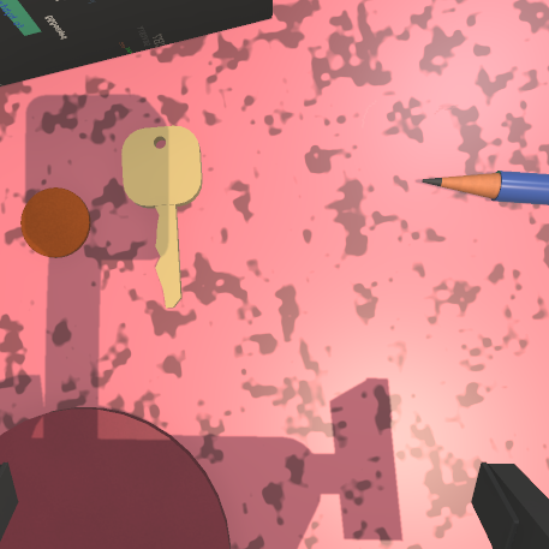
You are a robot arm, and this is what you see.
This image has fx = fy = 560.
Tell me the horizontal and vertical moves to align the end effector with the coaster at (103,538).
Left 4.3 centimeters; down 5.7 centimeters
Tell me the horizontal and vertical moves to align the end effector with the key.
Left 2.5 centimeters; up 4.0 centimeters
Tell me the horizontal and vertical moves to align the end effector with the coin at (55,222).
Left 6.1 centimeters; up 2.9 centimeters
